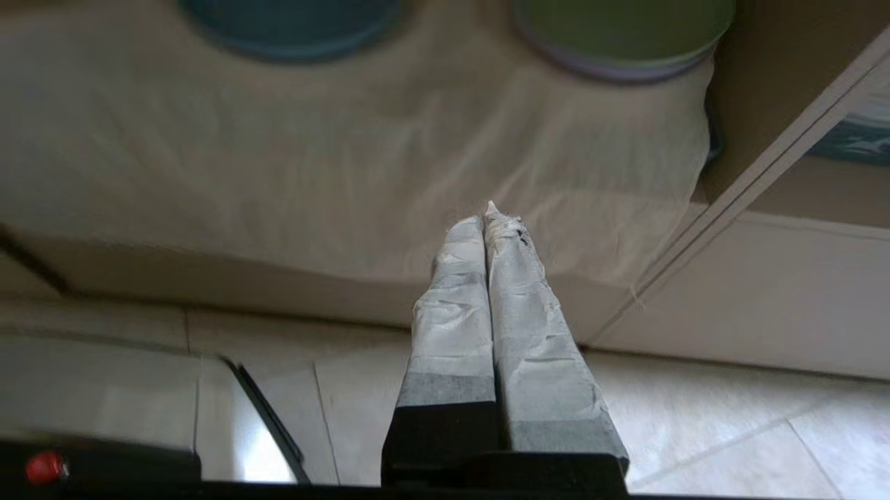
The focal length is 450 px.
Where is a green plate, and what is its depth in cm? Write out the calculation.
Pixel: (631, 33)
Edge pixels: (536, 33), (722, 33)
Size in the image = 722 - 536 = 186 px
Actual size: about 15.3 cm
Distance = focal length * actual size / size in the image = 450 * 15.3 / 186 = 37.0 cm
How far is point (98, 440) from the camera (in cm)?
41.5
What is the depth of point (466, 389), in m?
0.078
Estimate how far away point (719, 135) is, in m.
0.401
